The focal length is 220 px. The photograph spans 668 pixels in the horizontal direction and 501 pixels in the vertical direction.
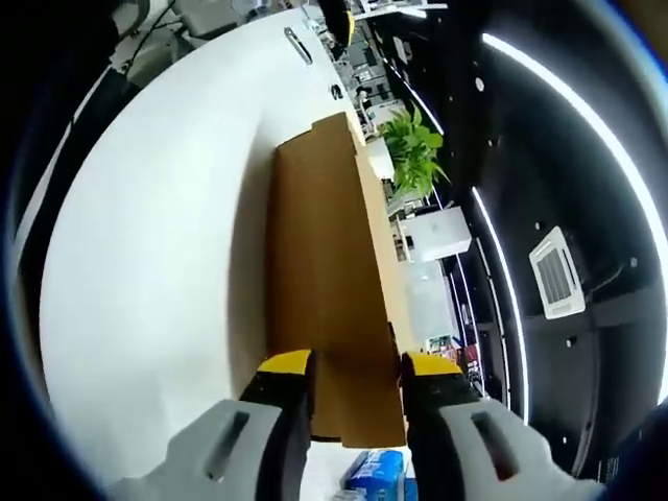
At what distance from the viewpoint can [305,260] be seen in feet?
0.480

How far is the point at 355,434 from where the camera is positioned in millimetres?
98

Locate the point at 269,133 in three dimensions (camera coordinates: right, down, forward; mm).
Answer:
(-94, -142, 220)

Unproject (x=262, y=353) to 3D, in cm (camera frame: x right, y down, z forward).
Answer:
(-6.4, 7.3, 14.1)

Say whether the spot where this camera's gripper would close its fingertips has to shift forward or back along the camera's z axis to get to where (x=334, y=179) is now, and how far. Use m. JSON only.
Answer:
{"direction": "forward", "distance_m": 0.033}

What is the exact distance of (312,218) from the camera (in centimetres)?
15.6

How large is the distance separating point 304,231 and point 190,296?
0.295 feet

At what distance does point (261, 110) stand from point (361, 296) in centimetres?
24.1

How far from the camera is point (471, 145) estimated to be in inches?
123.13

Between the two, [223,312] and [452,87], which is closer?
[223,312]

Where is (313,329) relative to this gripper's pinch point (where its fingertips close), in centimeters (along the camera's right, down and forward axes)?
(-3.3, -0.9, 0.0)

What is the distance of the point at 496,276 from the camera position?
3532 mm

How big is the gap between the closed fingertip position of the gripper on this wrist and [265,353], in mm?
78

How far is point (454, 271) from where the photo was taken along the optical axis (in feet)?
14.814

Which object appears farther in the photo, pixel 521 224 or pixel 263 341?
pixel 521 224

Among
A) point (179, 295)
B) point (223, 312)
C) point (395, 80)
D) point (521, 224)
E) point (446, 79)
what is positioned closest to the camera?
point (179, 295)

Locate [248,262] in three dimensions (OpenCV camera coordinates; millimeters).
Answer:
(-76, 7, 155)

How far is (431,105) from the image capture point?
3680 mm

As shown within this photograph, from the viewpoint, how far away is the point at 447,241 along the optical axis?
11.765 feet

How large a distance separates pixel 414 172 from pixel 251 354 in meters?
0.800

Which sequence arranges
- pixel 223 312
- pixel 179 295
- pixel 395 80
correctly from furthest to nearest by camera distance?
1. pixel 395 80
2. pixel 223 312
3. pixel 179 295

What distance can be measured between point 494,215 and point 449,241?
0.963 metres

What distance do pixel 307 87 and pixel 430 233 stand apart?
3.597m

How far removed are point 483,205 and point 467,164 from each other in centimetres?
83.8

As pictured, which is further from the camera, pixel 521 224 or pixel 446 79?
pixel 446 79

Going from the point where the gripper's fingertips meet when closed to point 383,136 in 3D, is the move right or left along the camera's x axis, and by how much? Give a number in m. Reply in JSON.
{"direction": "right", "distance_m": 0.112}

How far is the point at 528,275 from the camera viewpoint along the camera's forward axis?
2483 millimetres
